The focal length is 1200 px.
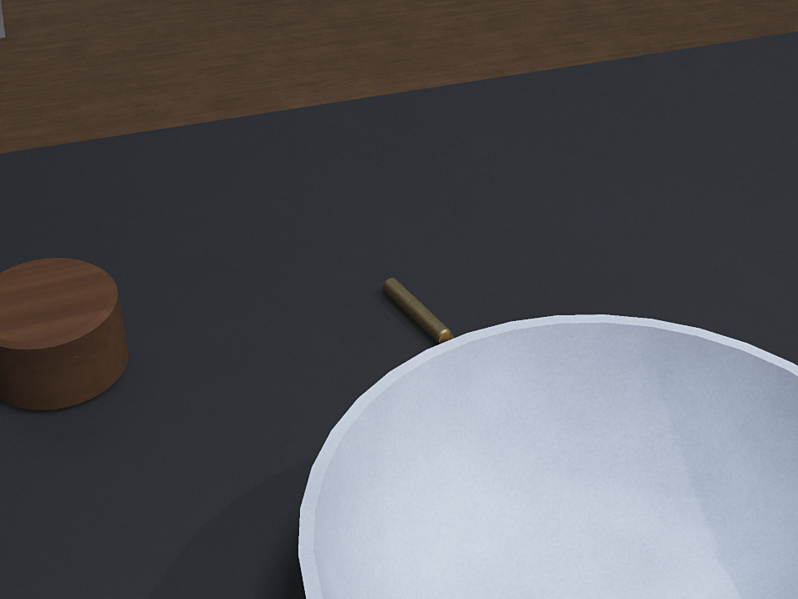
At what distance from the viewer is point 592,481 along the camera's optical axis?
0.290 metres

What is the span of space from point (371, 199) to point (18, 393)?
0.137 metres

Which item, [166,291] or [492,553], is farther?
[166,291]

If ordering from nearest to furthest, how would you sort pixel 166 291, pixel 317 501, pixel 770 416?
pixel 317 501 → pixel 770 416 → pixel 166 291

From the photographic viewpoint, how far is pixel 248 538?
288mm

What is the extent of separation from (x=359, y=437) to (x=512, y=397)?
45 mm

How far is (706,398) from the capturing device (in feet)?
0.937

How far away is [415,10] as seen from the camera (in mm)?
2310

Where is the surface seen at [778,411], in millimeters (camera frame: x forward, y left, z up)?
(276, -87, -26)

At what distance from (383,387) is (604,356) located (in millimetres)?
58

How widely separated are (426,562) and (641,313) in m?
0.120

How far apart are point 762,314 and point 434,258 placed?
0.100m

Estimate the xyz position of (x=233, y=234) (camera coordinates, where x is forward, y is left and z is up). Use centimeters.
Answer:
(38.7, 5.3, 2.1)

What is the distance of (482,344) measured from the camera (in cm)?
28.2

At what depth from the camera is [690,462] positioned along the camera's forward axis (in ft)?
0.941

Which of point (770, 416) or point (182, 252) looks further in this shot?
point (182, 252)

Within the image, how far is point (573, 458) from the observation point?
29.1 centimetres

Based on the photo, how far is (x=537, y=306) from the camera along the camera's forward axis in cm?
35.7

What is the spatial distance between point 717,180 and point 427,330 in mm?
131

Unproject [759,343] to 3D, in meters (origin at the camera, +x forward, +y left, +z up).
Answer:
(0.344, -0.103, -0.013)

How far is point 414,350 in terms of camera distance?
342mm

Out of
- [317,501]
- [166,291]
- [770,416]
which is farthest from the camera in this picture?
[166,291]
